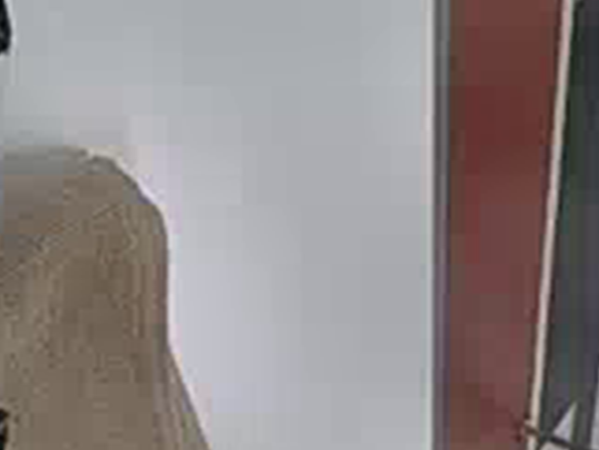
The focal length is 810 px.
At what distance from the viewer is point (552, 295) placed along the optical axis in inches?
136.71

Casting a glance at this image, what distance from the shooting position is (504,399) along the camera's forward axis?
326.3cm

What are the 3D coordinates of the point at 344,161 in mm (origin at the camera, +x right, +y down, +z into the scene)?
(25, -35, 446)

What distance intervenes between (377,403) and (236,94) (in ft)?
0.858

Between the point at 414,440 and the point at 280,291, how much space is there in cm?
23.3

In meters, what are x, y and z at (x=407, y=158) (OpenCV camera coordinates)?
(0.067, -0.041, 0.496)

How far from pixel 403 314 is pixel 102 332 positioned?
0.279m

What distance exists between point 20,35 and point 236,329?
18.5cm

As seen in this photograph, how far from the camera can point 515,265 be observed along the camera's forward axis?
3000 millimetres

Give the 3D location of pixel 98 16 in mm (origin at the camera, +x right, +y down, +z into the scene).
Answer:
(-75, -78, 303)

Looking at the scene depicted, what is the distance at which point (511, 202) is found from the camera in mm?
2832

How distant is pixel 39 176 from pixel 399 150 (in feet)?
0.816

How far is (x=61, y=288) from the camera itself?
0.285 m

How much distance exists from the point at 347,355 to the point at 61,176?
247 millimetres

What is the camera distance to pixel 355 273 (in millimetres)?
482

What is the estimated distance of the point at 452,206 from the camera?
2.451 m

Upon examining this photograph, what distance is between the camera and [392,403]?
55.7cm

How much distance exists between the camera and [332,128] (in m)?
0.431
